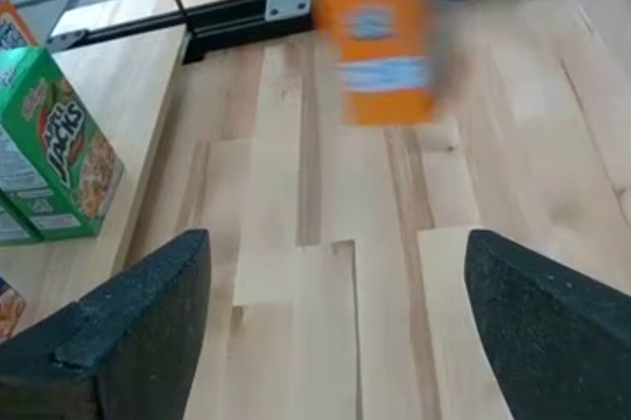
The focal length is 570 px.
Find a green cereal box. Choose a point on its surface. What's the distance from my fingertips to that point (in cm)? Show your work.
Where the fingertips would meet: pixel (340, 254), depth ≈ 11.0 cm
Green cereal box: pixel (23, 125), depth ≈ 35.4 cm
Ahead = object depth − fingertip depth = 35.4 − 11.0 = 24.4 cm
Right of the fingertips ≈ -17.5 cm
Down from the fingertips ≈ -3.7 cm
Straight-line distance = √(ahead² + right² + down²) = √(24.4² + (-17.5)² + (-3.7)²) = 30.3 cm
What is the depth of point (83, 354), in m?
0.061
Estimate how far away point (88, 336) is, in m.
0.065
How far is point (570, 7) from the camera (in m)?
0.526
